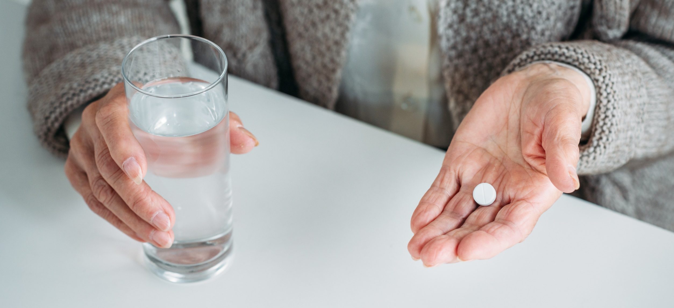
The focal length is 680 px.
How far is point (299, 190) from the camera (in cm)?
51.0
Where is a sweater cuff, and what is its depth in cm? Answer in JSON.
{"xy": [609, 94], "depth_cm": 49.0}
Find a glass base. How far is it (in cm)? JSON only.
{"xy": [191, 259], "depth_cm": 43.2}
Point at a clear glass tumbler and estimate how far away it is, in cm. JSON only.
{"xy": [185, 147], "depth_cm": 38.2}
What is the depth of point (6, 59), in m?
0.657
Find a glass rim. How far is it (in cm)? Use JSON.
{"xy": [184, 95], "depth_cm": 35.2}
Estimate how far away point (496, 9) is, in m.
0.583
